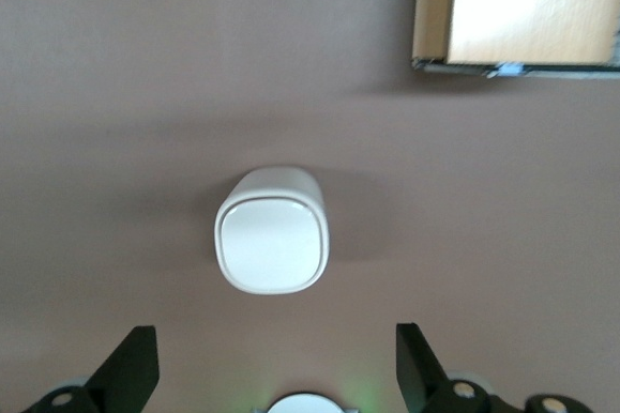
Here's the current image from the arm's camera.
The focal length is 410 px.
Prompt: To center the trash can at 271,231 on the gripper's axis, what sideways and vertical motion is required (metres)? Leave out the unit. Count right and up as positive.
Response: (-0.032, -0.047)

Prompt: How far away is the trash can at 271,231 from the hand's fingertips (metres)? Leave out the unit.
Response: 0.321

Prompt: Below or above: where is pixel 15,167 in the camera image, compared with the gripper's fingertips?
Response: above

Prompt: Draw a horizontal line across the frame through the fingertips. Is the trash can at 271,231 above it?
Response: yes

